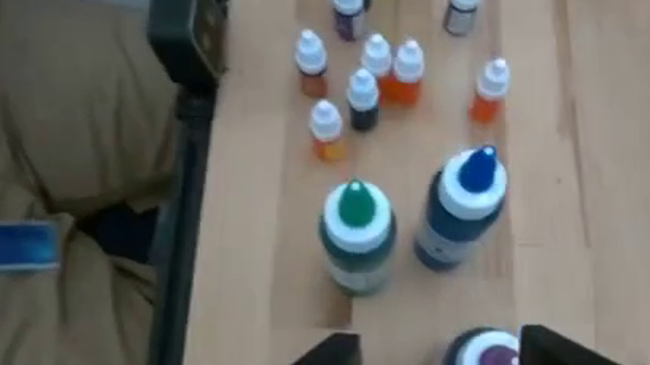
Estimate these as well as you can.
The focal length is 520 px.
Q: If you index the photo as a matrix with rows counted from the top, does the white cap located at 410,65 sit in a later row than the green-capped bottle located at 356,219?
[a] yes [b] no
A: [b]
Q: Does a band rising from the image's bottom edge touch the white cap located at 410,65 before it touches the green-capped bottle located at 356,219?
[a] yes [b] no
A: [b]
